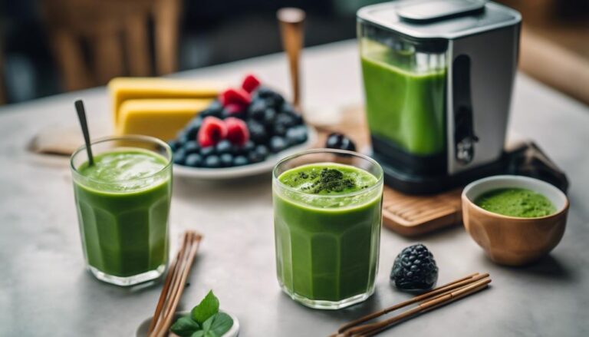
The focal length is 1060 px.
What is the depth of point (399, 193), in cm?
83.6
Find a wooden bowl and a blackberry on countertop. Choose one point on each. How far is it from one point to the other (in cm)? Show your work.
Wooden bowl: at (512, 228), depth: about 72.6 cm
Blackberry on countertop: at (414, 269), depth: about 71.6 cm
Gap across the image: about 7.4 cm
Depth gap = 72.6 - 71.6 = 1.0 cm
Total distance = sqrt(gap across the image^2 + depth gap^2) = sqrt(7.4^2 + 1.0^2) = 7.5 cm
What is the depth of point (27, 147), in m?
0.934
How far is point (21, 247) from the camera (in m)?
0.786
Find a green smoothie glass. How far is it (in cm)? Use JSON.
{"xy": [327, 226], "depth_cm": 68.4}
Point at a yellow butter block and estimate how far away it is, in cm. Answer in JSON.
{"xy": [157, 90], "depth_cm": 96.8}
